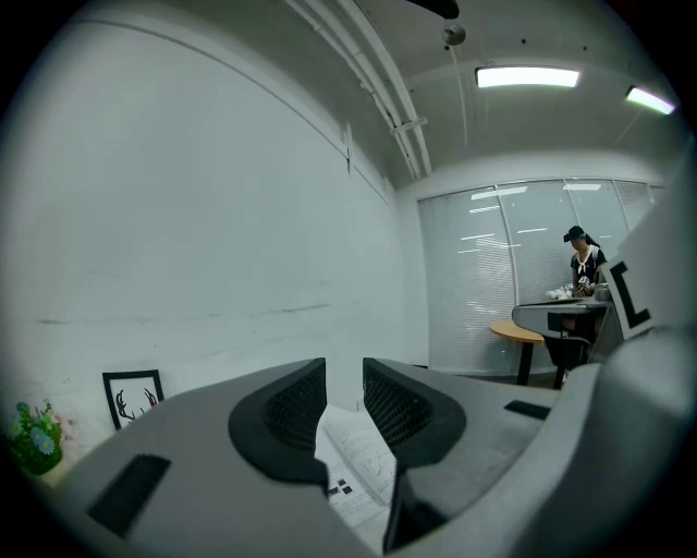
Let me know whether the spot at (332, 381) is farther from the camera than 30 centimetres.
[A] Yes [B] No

A

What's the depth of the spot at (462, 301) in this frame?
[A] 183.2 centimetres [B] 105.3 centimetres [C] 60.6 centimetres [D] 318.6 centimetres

A

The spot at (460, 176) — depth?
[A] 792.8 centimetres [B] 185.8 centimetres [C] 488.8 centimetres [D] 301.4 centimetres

B

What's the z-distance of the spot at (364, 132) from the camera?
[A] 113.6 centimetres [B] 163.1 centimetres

B

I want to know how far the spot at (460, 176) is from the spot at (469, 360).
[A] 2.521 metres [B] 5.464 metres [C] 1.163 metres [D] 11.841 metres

A

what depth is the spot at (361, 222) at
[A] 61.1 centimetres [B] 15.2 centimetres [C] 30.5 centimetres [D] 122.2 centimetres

D

